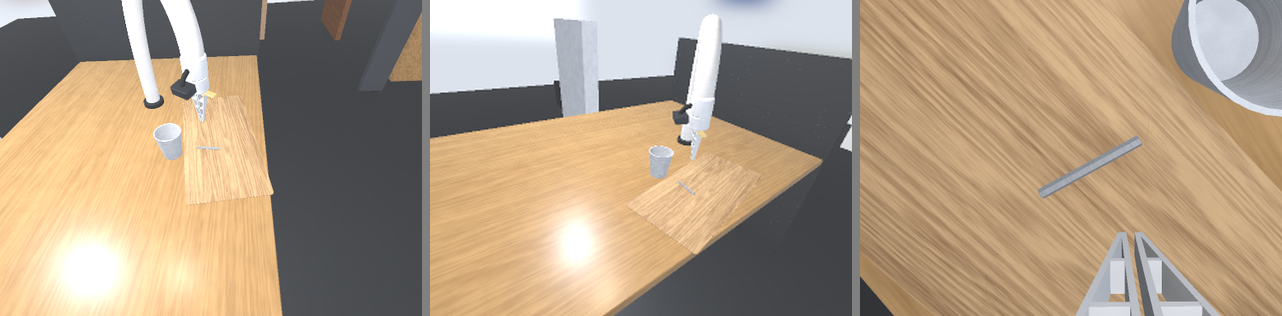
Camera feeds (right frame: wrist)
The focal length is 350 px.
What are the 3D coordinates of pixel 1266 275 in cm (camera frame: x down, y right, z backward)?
(9.4, 15.5, -26.6)

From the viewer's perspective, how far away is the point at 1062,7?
0.237m

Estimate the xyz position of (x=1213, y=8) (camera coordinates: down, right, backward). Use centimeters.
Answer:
(-10.3, 9.8, -22.5)

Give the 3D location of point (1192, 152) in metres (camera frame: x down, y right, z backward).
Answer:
(-0.004, 0.091, -0.251)

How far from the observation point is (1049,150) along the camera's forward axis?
0.259 metres

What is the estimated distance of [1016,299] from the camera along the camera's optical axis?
0.287 meters

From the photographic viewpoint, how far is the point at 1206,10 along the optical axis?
8.88 inches

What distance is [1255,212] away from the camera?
10.10 inches

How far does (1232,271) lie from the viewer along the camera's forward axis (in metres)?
0.268

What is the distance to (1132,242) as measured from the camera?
0.269 m

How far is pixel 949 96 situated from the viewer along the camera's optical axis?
257 millimetres

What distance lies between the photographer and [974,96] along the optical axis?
255 millimetres
